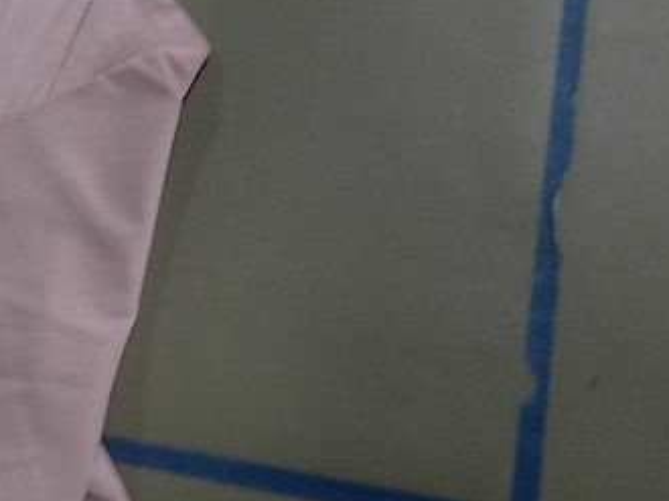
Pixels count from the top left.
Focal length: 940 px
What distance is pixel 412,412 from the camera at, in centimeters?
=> Depth: 37.1 centimeters.
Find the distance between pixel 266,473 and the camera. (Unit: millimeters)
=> 369 millimeters, roughly.
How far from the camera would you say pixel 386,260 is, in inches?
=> Maybe 15.2 inches.
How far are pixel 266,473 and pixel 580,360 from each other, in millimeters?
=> Somewhere around 128 millimeters.
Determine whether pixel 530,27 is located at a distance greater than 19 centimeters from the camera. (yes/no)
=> yes
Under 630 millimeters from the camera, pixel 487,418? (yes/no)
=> yes
